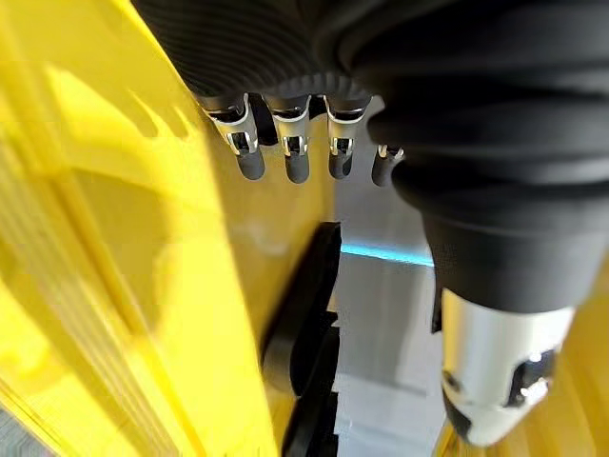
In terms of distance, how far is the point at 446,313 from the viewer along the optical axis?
0.08 metres

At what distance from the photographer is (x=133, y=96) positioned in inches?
6.52

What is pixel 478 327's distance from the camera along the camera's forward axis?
0.07 m

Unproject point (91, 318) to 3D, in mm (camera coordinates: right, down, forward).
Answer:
(-124, 41, 169)

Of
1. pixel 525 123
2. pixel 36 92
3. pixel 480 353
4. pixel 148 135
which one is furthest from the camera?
pixel 148 135

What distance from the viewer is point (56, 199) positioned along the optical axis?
0.14 m

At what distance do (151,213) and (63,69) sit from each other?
8.2 centimetres

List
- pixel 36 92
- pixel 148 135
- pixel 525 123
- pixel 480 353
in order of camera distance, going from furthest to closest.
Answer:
pixel 148 135 > pixel 36 92 > pixel 480 353 > pixel 525 123

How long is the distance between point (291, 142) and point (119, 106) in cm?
9.4

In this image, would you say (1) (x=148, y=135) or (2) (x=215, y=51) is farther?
(1) (x=148, y=135)

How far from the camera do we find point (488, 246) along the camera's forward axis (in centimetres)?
6.0

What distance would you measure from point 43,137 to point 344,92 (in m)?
0.13

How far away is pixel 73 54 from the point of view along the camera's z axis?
5.40 inches

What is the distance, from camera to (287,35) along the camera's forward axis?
74mm

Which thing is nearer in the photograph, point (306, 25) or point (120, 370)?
point (306, 25)

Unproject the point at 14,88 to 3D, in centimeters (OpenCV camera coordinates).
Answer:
(-12.1, -6.4, 11.9)

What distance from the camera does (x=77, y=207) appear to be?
148mm

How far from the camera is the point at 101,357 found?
0.19 meters

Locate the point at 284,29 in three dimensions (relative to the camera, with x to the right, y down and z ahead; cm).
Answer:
(-0.7, -5.2, 7.3)

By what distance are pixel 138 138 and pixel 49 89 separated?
0.151 feet

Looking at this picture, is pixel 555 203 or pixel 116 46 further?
pixel 116 46

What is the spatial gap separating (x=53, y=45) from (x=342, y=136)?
0.14 m

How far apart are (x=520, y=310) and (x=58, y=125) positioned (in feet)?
0.62
